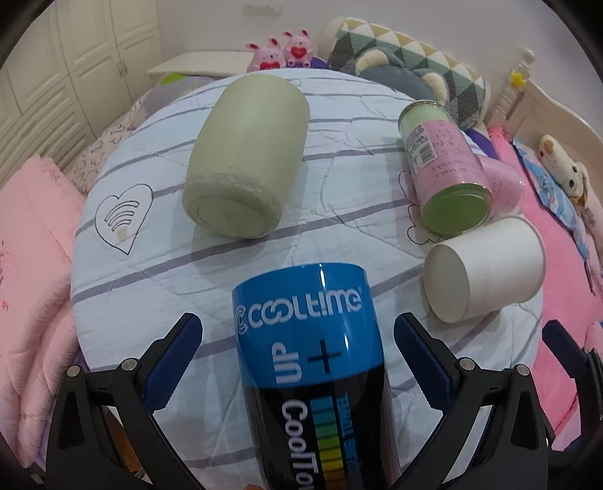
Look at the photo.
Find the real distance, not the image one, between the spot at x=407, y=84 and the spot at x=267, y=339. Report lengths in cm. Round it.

Approx. 88 centimetres.

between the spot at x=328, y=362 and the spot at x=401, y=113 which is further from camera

The spot at x=401, y=113.

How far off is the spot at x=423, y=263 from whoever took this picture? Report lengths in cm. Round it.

Approx. 16 centimetres.

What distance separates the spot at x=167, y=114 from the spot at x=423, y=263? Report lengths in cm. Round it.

Approx. 32 centimetres.

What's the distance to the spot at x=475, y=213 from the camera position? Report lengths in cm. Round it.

Approx. 14 centimetres.

